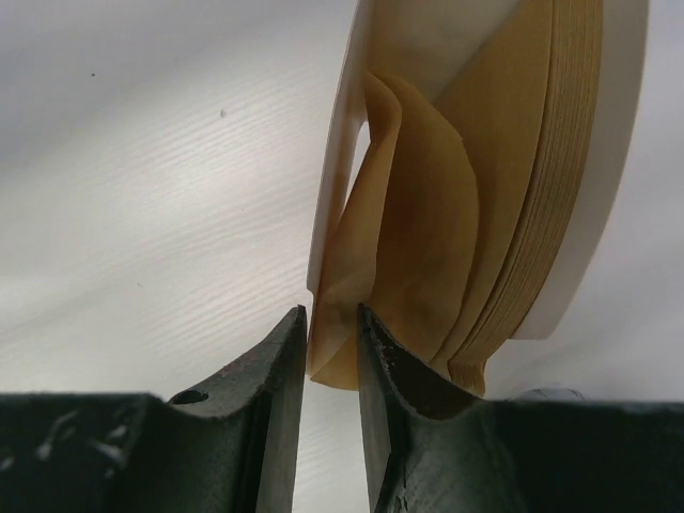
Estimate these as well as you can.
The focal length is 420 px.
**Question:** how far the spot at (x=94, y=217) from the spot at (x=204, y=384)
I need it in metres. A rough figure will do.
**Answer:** 0.23 m

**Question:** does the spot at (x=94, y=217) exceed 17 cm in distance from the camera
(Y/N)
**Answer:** Y

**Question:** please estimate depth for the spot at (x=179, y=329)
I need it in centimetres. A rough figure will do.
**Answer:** 26 cm

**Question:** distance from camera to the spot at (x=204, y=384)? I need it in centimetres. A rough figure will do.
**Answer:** 8 cm

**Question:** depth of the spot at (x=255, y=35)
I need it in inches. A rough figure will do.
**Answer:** 10 in

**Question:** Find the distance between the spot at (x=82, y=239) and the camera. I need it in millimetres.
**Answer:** 264 mm

